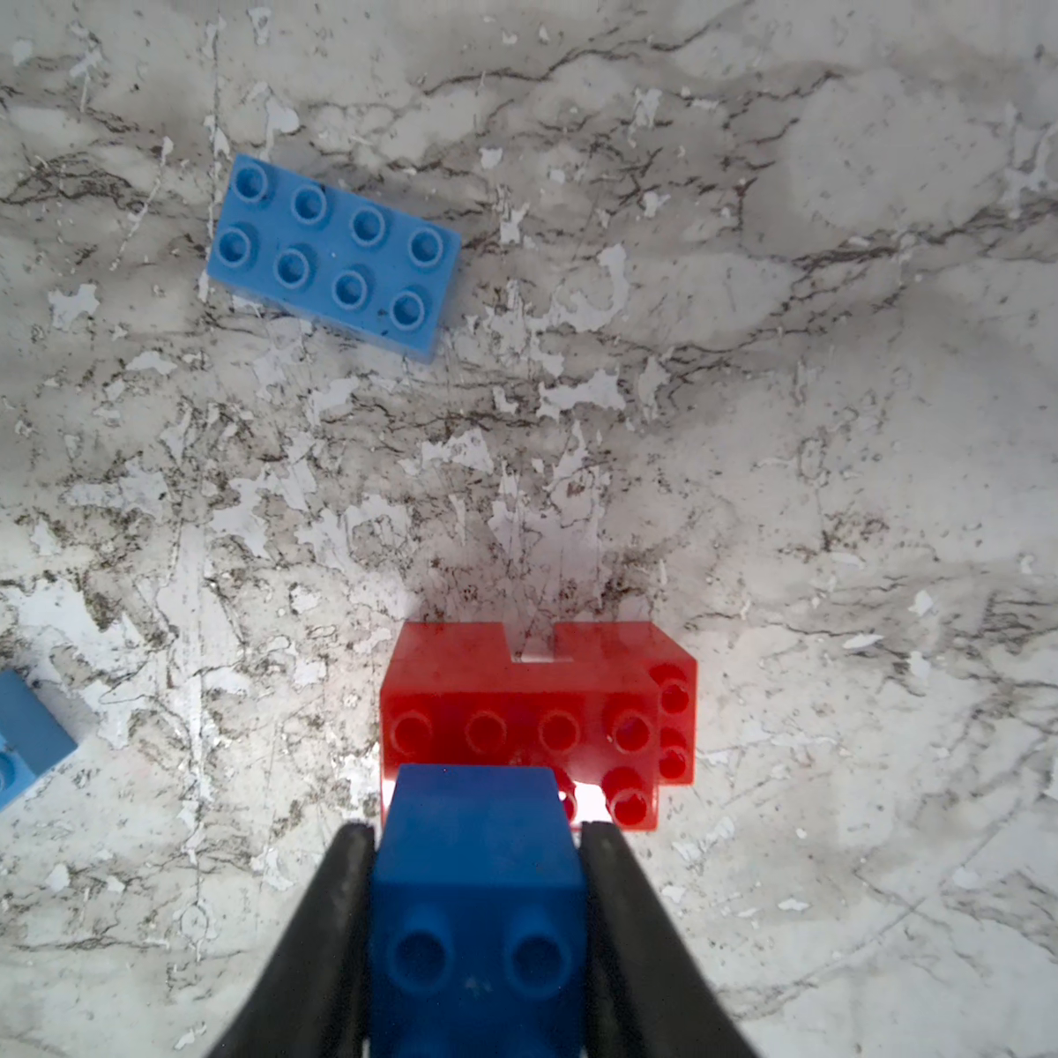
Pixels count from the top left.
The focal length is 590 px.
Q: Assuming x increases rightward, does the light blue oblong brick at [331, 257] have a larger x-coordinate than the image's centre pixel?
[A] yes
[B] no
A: B
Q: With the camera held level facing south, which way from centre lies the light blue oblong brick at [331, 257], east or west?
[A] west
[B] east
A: B
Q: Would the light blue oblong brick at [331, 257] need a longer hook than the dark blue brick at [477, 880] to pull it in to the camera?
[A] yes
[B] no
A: A
